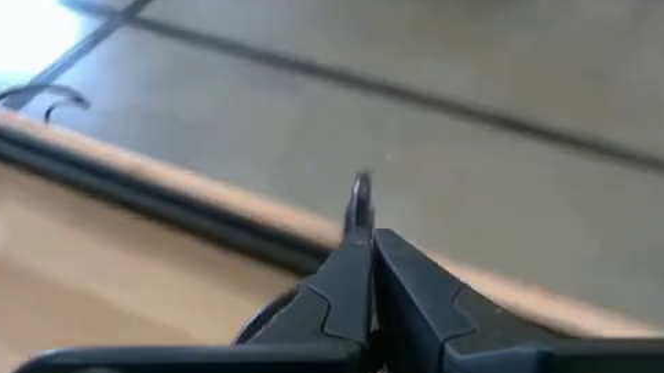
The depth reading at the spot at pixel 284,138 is 149 cm.
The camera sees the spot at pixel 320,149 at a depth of 146 cm.
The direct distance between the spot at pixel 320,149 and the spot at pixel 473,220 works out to 53 cm.
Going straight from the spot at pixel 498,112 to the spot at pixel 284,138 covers 77 cm.
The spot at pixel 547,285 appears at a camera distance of 121 cm.
